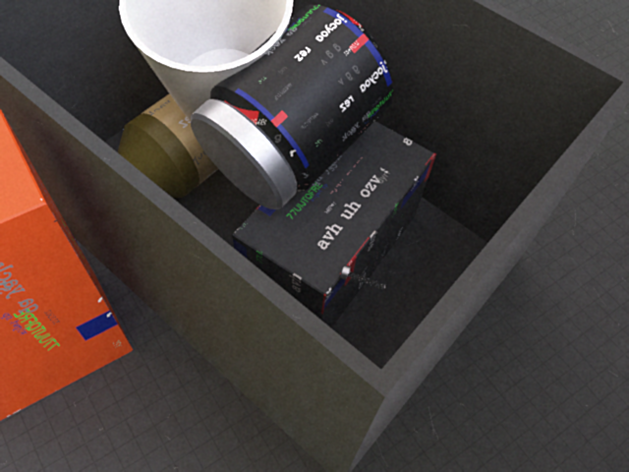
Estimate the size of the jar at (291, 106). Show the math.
True size ≈ 11.1 cm
Opposite edges: (224, 174), (366, 31)
Size in the image = √((366 - 224)² + (174 - 31)²) = 202 px
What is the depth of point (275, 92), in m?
0.296
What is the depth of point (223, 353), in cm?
32.9
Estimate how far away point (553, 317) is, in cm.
40.4
